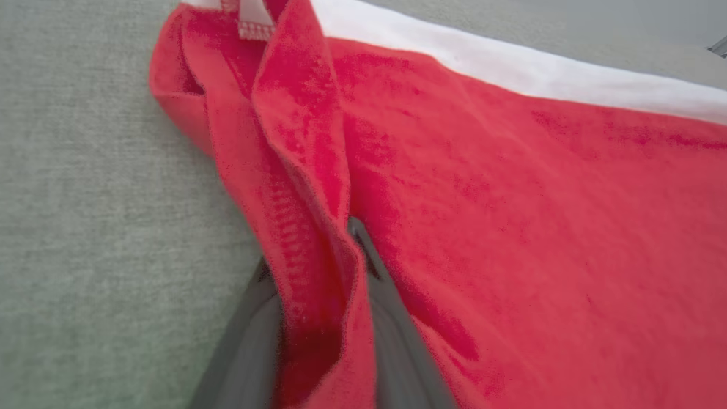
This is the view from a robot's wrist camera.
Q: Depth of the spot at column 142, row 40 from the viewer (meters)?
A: about 0.120 m
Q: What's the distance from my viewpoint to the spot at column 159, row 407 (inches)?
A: about 2.8 in
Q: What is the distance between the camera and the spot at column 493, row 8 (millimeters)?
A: about 243 mm
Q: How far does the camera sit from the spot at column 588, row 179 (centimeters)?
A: about 14.8 cm
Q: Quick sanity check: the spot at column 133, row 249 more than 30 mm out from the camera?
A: yes
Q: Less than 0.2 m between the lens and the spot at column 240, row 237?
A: yes
